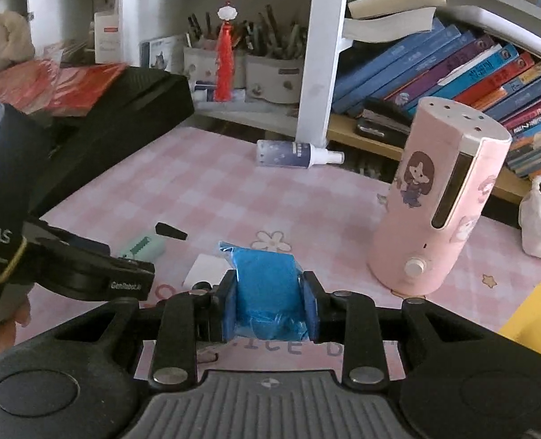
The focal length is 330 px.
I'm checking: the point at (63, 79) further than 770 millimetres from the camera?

no

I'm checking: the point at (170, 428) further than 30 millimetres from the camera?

yes

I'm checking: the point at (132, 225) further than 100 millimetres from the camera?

yes

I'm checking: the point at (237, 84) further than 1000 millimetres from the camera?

no

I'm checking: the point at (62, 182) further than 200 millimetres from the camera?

yes

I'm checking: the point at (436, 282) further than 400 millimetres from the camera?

no

